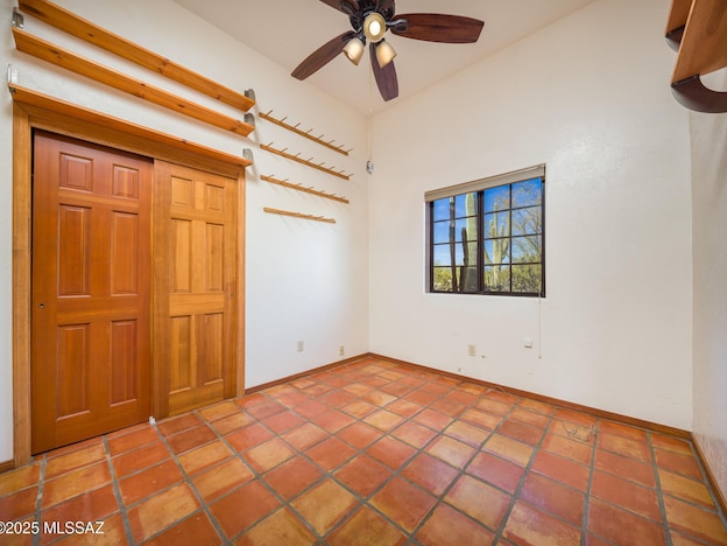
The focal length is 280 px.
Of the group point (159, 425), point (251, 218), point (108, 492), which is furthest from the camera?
point (251, 218)

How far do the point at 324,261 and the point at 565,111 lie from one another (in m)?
2.78

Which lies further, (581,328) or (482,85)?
(482,85)

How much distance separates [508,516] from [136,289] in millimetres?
2806

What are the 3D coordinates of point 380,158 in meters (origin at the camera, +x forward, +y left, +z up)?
(3.91, -0.24, 1.58)

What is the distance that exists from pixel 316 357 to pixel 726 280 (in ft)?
10.6

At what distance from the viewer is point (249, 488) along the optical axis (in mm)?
1557

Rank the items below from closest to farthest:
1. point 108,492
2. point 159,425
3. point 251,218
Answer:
point 108,492, point 159,425, point 251,218

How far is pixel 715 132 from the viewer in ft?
5.03

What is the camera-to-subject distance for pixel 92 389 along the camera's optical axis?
201 centimetres

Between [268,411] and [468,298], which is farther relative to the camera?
[468,298]

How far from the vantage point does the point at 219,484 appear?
5.21 feet

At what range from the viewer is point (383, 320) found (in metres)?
3.87

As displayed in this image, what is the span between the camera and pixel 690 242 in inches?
77.8

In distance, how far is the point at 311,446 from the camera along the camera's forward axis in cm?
193

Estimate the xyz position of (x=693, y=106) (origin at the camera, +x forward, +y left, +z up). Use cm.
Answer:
(105, -122, 62)

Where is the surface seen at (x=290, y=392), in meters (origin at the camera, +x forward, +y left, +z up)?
(2.82, 0.72, -1.19)

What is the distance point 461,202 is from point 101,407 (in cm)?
372

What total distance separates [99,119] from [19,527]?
2330 mm

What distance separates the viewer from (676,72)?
1001mm

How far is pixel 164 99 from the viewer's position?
7.29 ft

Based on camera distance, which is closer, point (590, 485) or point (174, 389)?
point (590, 485)

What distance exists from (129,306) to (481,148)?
3495mm
